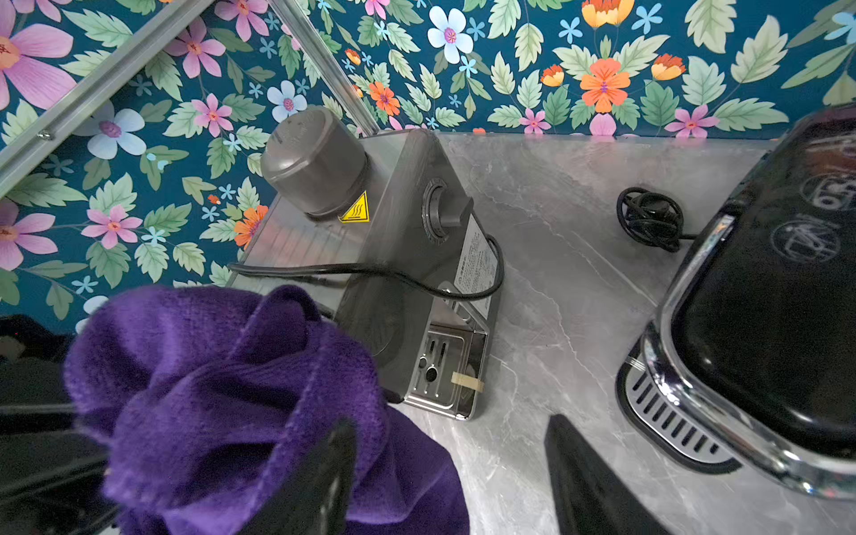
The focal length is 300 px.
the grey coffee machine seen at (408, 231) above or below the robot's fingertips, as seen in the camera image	Above.
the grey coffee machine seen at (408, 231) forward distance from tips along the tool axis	5.9 in.
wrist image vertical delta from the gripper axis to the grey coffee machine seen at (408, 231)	Up: 0.2 in.
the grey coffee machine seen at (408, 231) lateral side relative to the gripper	Left.
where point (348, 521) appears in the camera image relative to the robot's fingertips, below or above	Below.
